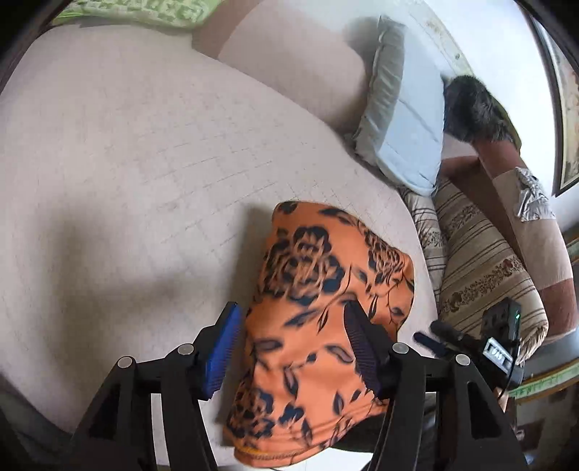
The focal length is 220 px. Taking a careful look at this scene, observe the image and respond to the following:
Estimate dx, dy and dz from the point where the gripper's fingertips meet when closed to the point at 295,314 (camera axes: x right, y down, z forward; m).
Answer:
(0.004, 0.020, 0.038)

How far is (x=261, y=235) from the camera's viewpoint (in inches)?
11.04

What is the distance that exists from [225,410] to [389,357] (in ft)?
0.596

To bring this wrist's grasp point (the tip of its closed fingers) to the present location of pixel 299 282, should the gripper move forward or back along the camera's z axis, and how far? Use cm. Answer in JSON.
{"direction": "forward", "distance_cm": 4.9}

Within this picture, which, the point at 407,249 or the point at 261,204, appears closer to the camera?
the point at 261,204

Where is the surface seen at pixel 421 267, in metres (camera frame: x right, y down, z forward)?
(0.396, 0.068, 0.594)

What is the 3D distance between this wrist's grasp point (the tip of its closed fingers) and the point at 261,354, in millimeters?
52

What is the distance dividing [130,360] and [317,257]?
0.517 feet

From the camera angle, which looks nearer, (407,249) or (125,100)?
(125,100)

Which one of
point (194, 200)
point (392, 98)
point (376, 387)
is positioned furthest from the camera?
point (392, 98)

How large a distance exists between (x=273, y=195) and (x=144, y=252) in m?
0.196

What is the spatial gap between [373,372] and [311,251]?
12.7 cm

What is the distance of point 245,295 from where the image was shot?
9.39 inches

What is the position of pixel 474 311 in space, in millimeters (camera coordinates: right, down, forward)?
(555, 200, 478)

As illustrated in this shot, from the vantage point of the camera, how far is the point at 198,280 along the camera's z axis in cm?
20.9

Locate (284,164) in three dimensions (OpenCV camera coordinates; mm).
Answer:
(-10, -138, 365)

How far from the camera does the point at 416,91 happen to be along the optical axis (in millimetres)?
455

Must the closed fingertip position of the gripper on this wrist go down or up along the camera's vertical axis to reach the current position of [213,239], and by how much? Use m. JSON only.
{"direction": "up", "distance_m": 0.041}

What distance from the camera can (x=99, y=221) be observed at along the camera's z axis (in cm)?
15.8

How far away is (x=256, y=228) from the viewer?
0.280m

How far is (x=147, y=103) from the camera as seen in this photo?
0.750 ft

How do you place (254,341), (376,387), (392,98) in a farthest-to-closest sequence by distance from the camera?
(392,98) → (254,341) → (376,387)

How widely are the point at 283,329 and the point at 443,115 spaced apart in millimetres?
857

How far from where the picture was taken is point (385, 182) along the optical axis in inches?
25.53

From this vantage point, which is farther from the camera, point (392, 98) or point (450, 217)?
point (450, 217)

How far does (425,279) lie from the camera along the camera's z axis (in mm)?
587

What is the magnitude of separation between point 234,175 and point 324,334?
0.753 ft
